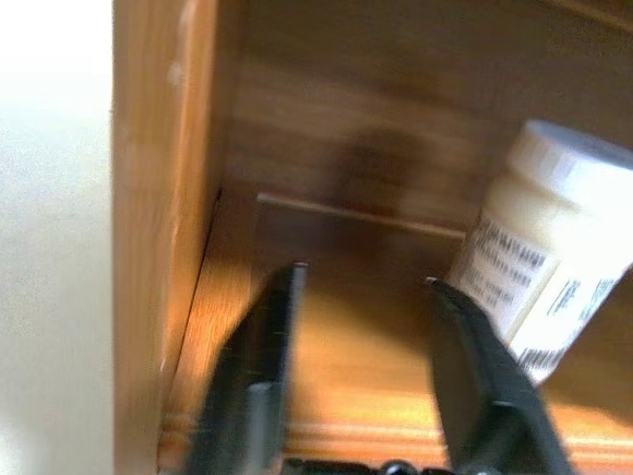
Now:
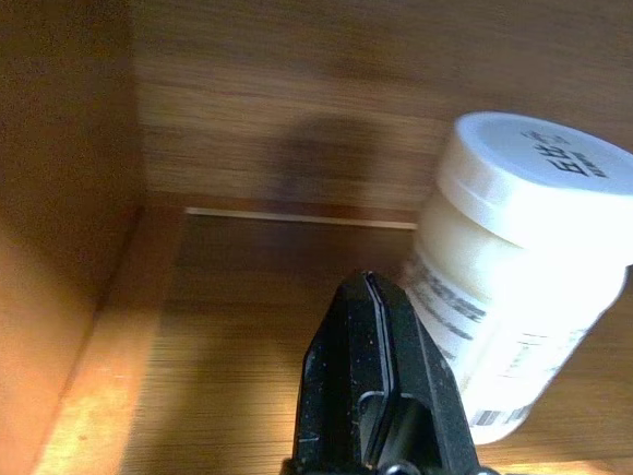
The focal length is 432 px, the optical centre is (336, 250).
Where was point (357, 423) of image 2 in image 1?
on the gripper
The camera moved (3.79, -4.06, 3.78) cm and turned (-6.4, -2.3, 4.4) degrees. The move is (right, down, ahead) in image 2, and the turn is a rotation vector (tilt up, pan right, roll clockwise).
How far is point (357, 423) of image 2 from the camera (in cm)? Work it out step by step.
Same point in image 1: it moves with the camera, so can't triangulate
Depth ~ 6.7 cm
